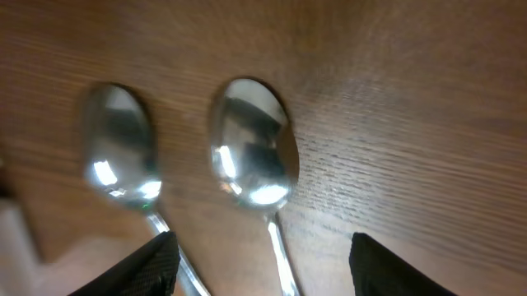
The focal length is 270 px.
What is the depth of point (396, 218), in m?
0.149
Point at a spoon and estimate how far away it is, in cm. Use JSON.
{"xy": [253, 144], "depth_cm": 13.0}
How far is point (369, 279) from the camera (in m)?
0.077
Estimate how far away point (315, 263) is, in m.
0.173
